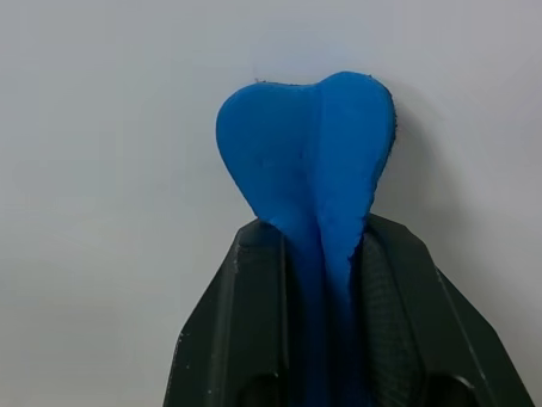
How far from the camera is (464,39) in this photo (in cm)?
9.9

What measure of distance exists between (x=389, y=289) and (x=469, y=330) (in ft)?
0.04

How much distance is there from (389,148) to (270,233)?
27 mm

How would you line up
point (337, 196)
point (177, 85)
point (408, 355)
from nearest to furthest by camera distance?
point (408, 355)
point (337, 196)
point (177, 85)

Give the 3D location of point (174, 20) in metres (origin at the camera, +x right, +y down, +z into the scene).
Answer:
(-0.022, -0.041, 0.104)

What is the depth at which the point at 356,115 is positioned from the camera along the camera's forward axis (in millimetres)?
87

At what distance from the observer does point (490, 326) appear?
2.66 inches

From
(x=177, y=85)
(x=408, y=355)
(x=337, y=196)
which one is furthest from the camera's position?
(x=177, y=85)

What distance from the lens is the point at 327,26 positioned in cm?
10.2

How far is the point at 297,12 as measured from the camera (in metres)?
0.10

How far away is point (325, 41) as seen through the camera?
103mm

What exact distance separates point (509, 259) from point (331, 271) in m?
0.06

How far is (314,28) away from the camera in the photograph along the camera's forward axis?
0.335ft

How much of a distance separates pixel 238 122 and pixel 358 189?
26 millimetres

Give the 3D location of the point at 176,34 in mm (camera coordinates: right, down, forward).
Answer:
(-22, -39, 106)

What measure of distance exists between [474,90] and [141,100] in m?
0.08

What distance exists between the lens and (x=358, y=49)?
0.10m

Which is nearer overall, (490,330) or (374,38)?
(490,330)

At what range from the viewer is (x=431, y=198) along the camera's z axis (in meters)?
0.11

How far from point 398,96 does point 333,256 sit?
0.143ft

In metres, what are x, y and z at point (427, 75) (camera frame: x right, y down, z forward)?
(0.035, -0.028, 0.103)

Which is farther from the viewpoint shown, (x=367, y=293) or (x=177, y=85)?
(x=177, y=85)
